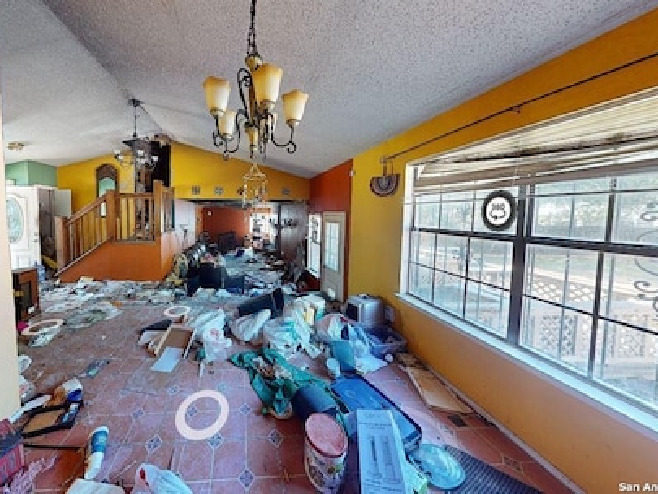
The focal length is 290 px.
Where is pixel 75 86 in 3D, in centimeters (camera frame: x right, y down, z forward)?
(-322, -201, 309)

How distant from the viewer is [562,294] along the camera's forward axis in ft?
6.95

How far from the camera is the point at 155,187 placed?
504 cm

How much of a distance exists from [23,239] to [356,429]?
7202 mm

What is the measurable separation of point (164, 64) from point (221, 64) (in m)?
0.66

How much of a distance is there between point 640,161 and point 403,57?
4.12ft

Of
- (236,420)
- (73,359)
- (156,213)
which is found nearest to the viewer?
(236,420)

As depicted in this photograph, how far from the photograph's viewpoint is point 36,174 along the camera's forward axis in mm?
5533

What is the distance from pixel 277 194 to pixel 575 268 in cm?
513

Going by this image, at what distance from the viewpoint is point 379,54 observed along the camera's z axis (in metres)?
1.86

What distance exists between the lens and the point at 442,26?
5.30ft

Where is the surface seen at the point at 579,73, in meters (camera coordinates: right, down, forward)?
(1.23, -0.89, 1.78)

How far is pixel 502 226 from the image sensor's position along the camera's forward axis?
244cm

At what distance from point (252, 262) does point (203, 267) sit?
11.3 feet

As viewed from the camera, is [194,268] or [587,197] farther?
[194,268]

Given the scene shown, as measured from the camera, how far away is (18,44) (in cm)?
218

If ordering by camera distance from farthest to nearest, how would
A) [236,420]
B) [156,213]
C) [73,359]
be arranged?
[156,213]
[73,359]
[236,420]

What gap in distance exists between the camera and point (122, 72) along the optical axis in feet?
9.04

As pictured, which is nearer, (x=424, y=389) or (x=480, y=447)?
(x=480, y=447)

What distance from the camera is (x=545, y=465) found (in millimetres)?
1965

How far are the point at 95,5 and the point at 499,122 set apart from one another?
2892 mm

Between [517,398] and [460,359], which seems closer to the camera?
[517,398]

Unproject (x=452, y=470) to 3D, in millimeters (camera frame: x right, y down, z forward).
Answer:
(636, 1254, 1786)
